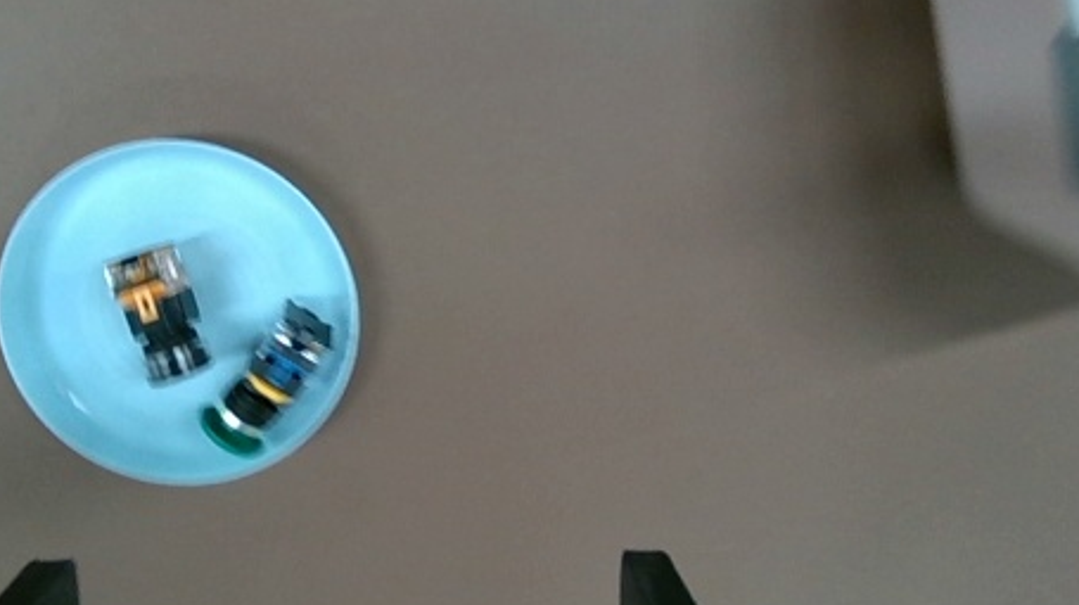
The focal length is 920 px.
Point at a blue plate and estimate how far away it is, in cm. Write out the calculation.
Location: (254, 243)
Opposite edges: (177, 141), (177, 482)
Apparent size = 482 - 141 = 341 px
True size ~ 18.4 cm
Depth = focal length * true size / apparent size = 920 * 18.4 / 341 = 49.6 cm
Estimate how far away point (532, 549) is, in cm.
52.8
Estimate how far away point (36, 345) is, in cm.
48.7
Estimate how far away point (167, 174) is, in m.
0.470
